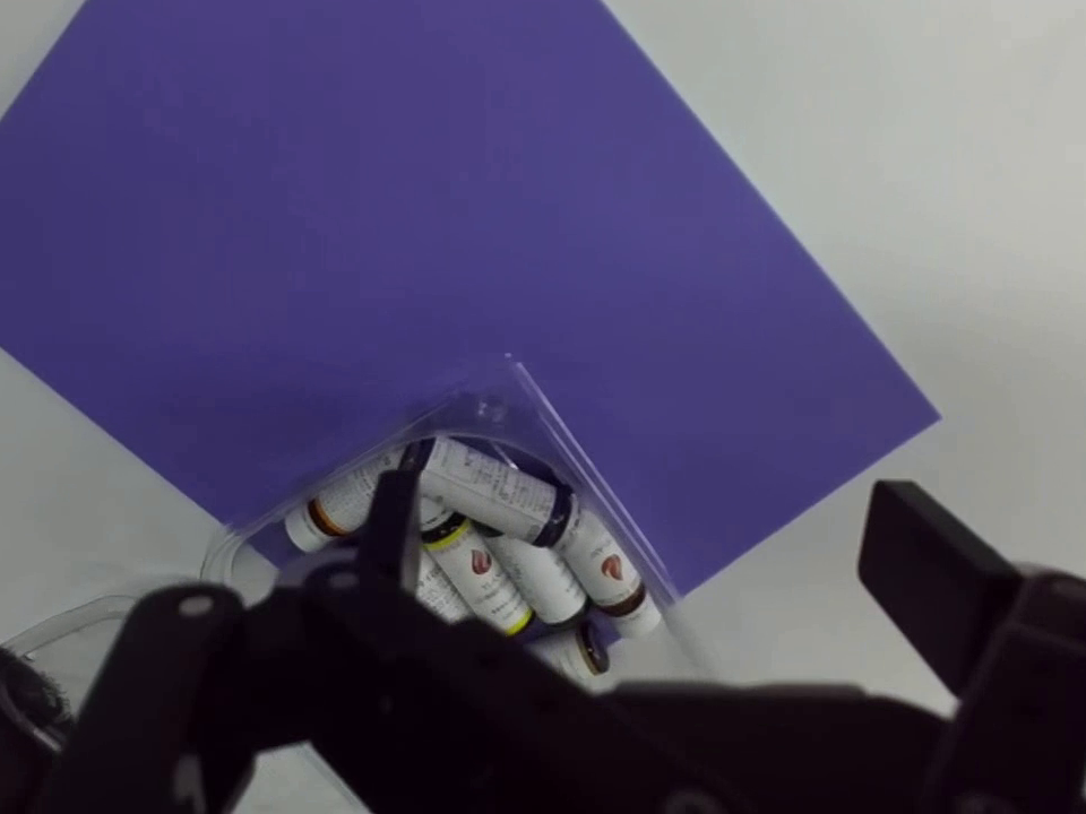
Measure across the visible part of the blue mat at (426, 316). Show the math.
True span ≈ 24.5 cm
Edges: (261, 524), (639, 50)
Span in pixels = √((639 − 261)² + (524 − 50)²) = 606 px
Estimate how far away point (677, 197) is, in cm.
29.6
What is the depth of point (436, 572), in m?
0.352
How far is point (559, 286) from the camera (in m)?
0.314
